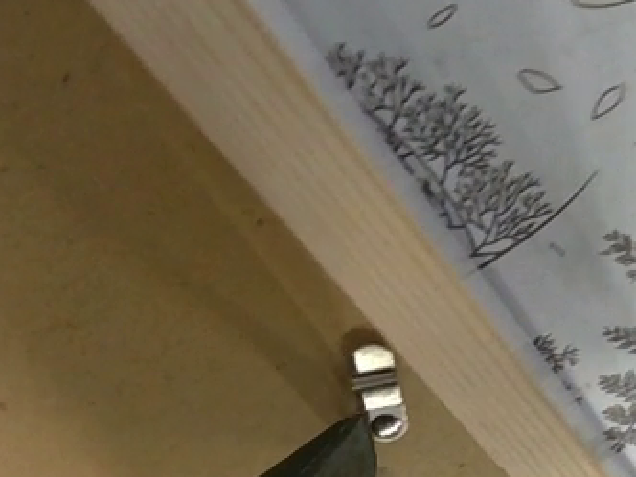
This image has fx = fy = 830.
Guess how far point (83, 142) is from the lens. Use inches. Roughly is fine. 5 in or so.
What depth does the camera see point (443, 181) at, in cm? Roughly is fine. Around 14 cm.
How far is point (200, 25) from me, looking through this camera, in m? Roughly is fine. About 0.11 m.
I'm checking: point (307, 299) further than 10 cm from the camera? Yep
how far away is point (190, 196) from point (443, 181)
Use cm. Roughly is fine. 4 cm or so.
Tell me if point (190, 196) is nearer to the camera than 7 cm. Nope
